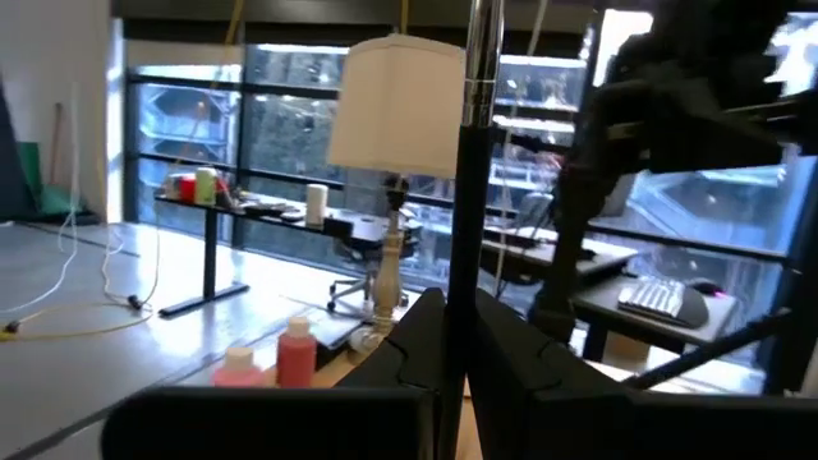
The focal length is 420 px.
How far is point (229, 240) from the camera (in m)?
4.340
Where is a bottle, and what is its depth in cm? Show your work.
Position in the image: (297, 340)
Opposite edges: (277, 352), (316, 352)
Apparent span = 316 − 277 = 39 px
Actual span ≈ 4.8 cm
Depth = focal length × actual span / apparent span = 420 × 4.8 / 39 = 51.7 cm
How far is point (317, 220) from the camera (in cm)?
234.2
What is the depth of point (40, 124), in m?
4.167
